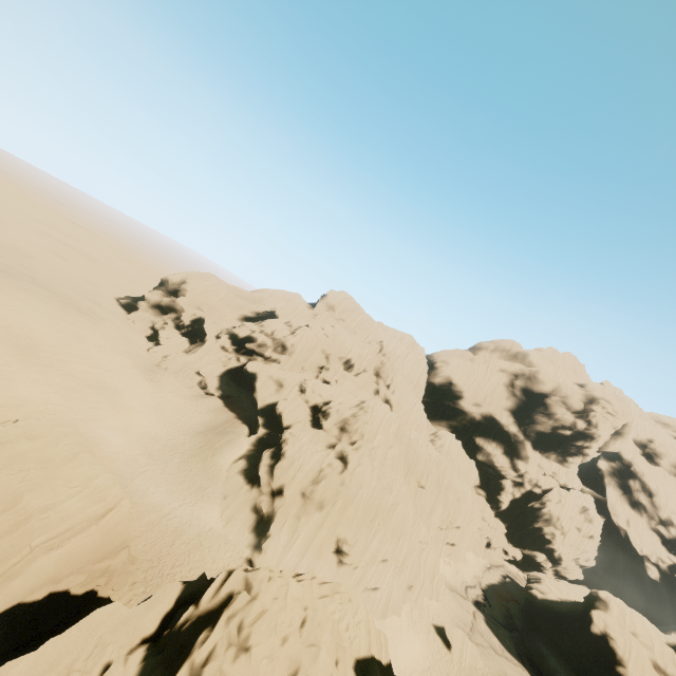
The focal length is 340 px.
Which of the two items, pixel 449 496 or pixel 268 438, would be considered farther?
pixel 449 496

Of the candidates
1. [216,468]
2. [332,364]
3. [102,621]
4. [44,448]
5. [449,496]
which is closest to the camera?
[102,621]

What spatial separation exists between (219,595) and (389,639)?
1069 inches

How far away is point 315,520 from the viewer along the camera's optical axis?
28.4 meters

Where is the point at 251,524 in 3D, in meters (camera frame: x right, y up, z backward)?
(-7.32, -15.85, -28.73)

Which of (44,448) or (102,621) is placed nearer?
(102,621)

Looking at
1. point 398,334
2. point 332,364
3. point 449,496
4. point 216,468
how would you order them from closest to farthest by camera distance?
1. point 216,468
2. point 449,496
3. point 332,364
4. point 398,334

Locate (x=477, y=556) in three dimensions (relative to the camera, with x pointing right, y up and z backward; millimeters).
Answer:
(23446, -36541, -56625)

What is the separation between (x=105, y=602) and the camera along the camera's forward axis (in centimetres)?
1847

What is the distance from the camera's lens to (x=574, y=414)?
6756cm

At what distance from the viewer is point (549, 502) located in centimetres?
6141

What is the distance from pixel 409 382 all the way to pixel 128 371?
157 ft

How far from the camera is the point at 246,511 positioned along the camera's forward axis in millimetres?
29781

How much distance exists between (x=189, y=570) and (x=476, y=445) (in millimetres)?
62883

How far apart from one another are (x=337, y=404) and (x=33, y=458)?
31078 mm

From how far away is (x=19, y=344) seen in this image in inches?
1146

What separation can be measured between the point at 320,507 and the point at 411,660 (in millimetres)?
15901

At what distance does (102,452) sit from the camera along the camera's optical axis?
26984 millimetres

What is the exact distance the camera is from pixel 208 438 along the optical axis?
37688 mm

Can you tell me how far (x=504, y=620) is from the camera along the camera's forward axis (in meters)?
43.9

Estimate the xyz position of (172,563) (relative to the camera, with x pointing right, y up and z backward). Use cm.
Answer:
(-1125, -1535, -2300)

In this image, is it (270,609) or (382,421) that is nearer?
(270,609)

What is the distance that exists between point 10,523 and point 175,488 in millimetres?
14403
